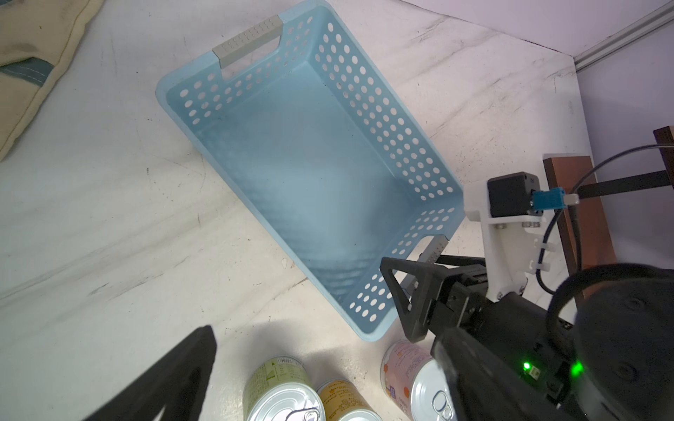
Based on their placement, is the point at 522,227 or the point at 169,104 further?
the point at 169,104

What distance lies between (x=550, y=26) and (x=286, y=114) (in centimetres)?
61.9

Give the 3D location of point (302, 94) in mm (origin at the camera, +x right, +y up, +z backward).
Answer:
(-40, 149, -331)

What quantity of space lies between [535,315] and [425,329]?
0.08 metres

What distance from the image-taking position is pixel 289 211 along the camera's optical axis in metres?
0.30

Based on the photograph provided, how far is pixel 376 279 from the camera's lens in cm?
30.6

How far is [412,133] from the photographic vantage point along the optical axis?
301 mm

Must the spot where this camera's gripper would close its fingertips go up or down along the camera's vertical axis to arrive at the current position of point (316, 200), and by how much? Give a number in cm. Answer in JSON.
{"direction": "up", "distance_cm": 6.0}

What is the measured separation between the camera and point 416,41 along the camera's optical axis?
0.42 metres

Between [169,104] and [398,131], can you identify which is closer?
[169,104]

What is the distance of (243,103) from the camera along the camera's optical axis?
0.30 meters

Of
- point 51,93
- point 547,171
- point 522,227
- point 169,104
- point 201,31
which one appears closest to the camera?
point 522,227

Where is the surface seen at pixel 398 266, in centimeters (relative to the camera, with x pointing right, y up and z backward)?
(6.5, -5.4, -23.1)

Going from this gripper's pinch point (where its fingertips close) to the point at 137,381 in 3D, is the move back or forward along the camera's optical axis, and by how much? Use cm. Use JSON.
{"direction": "back", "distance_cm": 2.8}

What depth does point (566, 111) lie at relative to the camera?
1.852 ft

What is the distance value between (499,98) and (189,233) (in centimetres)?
59.6

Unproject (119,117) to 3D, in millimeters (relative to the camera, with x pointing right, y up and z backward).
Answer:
(-229, 91, -255)

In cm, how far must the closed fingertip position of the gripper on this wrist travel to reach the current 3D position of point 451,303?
12.6

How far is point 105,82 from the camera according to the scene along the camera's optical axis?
256 millimetres

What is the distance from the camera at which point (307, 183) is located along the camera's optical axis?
31.4cm

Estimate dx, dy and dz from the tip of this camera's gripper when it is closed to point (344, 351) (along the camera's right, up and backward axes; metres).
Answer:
(0.017, -0.122, -0.207)

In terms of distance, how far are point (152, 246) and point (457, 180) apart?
1.186 ft

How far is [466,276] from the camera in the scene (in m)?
0.19

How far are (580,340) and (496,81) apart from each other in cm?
54.3

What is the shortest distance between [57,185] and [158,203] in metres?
0.09

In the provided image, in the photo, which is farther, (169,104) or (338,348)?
(338,348)

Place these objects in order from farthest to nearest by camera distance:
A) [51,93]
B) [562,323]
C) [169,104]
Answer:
1. [51,93]
2. [169,104]
3. [562,323]
